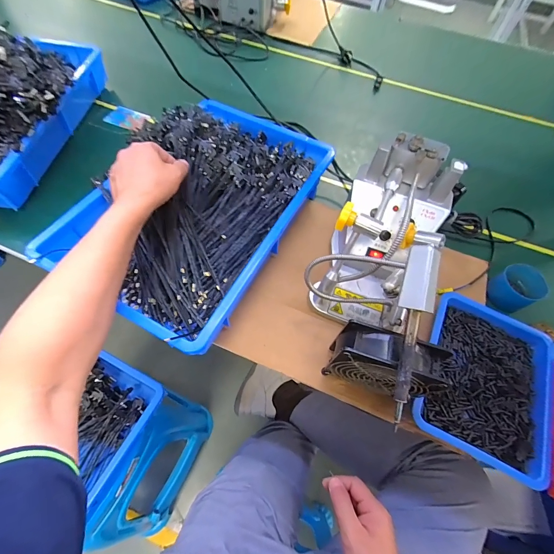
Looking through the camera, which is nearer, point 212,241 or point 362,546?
point 362,546

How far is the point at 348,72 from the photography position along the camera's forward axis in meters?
0.841

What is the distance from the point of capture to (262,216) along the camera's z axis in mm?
497

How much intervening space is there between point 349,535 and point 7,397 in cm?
39.0

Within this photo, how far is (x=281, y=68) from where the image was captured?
2.693ft

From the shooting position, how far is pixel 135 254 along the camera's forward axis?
45.9 cm

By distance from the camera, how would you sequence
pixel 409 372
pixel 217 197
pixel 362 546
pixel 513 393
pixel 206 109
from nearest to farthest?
pixel 409 372 < pixel 362 546 < pixel 513 393 < pixel 217 197 < pixel 206 109

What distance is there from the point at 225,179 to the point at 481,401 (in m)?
0.508

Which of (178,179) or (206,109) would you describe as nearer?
(178,179)

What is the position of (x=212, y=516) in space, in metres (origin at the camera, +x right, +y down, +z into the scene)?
(-0.101, 0.377, 0.471)

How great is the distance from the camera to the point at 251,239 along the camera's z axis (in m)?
0.491

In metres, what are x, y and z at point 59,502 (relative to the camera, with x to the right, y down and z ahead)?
(-0.143, 0.149, 0.197)

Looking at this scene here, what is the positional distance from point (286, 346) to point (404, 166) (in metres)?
0.315

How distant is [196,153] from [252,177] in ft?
0.326

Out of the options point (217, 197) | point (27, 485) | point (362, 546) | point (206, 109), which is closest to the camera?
point (27, 485)

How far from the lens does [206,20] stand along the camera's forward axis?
3.057ft

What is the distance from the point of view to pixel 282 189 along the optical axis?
497mm

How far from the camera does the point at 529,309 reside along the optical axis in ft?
2.223

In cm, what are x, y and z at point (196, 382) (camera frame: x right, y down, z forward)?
(-29.2, 38.1, 108.6)

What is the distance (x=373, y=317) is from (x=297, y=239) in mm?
186

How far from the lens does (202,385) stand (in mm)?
1090

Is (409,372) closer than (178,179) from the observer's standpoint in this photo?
Yes

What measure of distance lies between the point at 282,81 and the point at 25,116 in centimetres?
60.1
